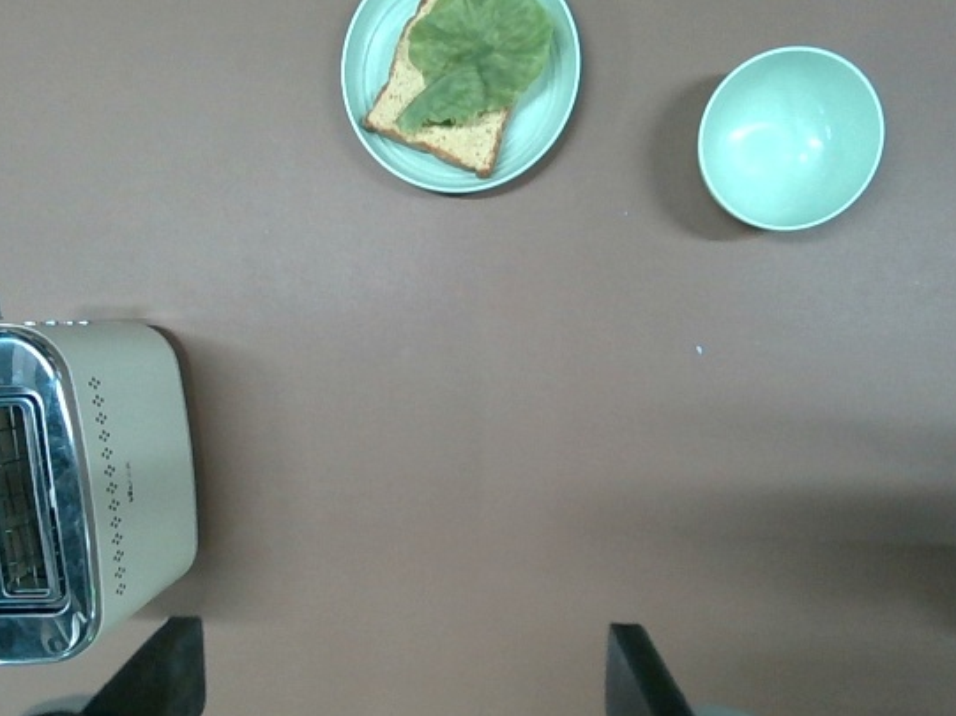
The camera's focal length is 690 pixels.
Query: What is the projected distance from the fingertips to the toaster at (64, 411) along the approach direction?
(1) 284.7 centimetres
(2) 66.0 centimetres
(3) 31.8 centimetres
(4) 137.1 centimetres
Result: 3
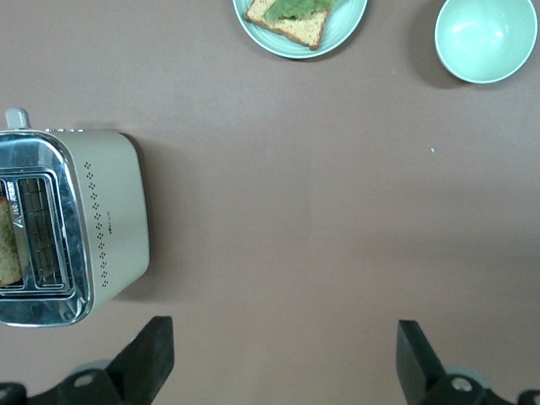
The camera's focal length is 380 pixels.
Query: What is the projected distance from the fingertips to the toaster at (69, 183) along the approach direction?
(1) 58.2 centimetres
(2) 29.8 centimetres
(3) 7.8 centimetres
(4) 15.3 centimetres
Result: 2
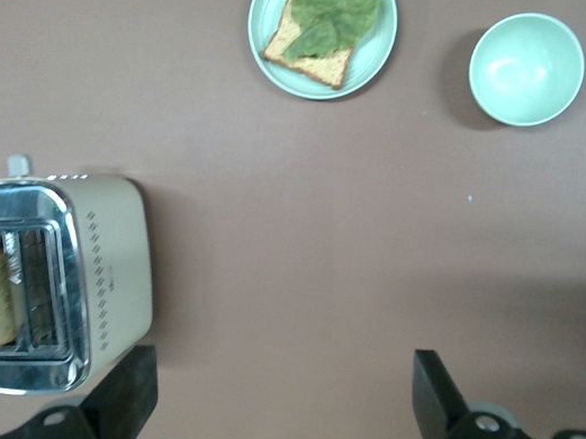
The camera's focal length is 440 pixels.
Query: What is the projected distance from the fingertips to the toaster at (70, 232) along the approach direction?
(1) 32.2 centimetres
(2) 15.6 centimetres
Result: 1
